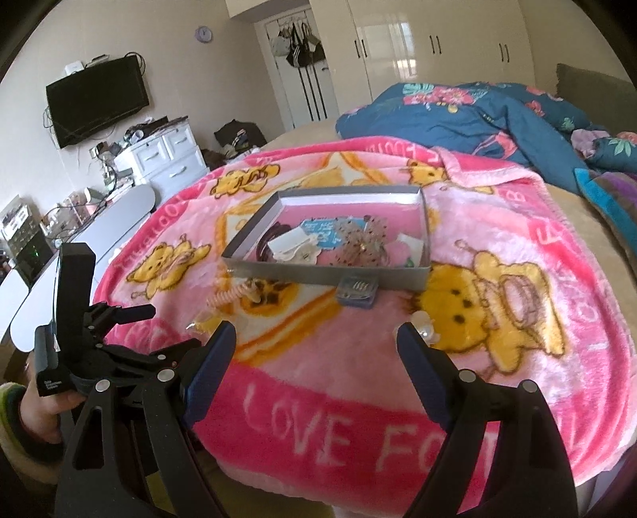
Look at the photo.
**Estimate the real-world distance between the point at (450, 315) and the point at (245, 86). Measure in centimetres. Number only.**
314.6

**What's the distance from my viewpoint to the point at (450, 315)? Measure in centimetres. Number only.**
24.1

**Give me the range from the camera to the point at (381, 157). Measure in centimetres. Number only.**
58.2

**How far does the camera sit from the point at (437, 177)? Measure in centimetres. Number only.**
47.6

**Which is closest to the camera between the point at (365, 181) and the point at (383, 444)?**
point at (383, 444)

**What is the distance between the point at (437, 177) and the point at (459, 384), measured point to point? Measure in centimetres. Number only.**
51.7

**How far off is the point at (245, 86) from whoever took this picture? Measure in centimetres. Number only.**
228.9

